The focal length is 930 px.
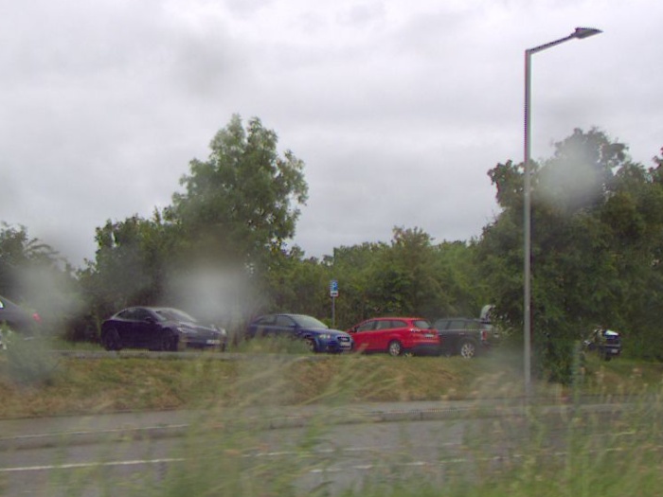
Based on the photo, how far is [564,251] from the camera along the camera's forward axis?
25.3m

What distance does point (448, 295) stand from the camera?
45.3 m

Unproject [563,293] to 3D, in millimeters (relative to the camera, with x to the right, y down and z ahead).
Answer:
(5902, 1191, 25707)

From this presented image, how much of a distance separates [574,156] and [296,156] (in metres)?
8.35

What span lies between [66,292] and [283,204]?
30.6 feet

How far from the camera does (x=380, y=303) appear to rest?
43417 millimetres

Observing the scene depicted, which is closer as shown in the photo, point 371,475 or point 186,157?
point 371,475

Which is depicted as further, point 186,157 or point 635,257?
point 186,157

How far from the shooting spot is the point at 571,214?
24775 mm

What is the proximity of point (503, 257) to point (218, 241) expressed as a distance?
9.51m

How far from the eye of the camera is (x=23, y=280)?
29.9 meters

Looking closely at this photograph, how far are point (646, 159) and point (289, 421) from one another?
27226mm

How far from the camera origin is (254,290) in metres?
39.1

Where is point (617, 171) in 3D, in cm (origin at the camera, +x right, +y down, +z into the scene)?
(733, -185, 2643)

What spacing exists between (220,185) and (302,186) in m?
2.70

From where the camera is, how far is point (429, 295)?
4354 centimetres

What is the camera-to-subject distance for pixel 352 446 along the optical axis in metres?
4.06

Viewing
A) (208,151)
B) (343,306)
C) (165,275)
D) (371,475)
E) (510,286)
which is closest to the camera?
(371,475)

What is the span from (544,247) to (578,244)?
0.85 meters

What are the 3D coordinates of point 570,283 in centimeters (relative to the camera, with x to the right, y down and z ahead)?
(608, 95, 2570)

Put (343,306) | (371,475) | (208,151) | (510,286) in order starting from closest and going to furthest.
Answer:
(371,475) → (510,286) → (208,151) → (343,306)

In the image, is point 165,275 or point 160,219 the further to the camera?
point 165,275

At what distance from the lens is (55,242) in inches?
1212
